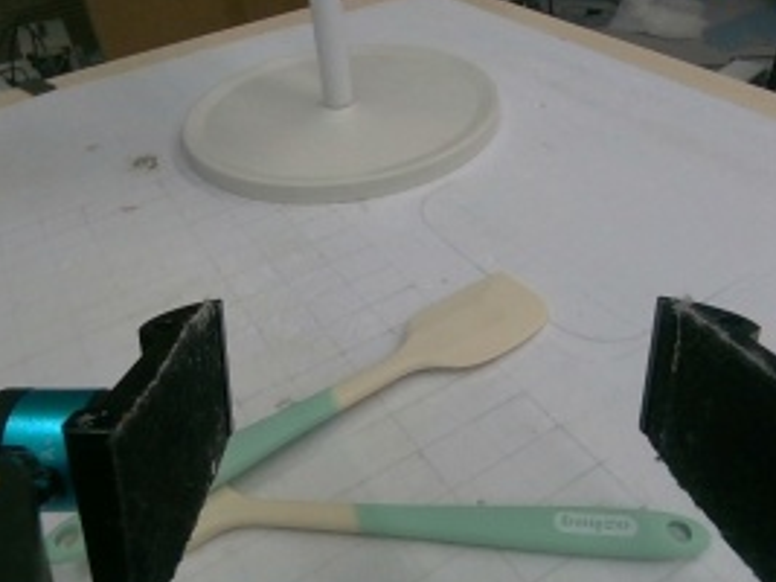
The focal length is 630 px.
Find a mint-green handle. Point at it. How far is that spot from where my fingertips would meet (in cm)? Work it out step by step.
Where the fingertips would meet: at (422, 353), depth ~ 11.2 cm
Mint-green handle: at (626, 533), depth ~ 18.7 cm
Ahead = object depth - fingertip depth = 18.7 - 11.2 = 7.5 cm
Right of the fingertips ~ 6.6 cm
Down from the fingertips ~ 5.8 cm
Straight-line distance = sqrt(ahead**2 + right**2 + down**2) = sqrt(7.5**2 + 6.6**2 + 5.8**2) = 11.6 cm
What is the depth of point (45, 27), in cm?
212.3
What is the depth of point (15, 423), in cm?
7.5
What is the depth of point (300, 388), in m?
0.251
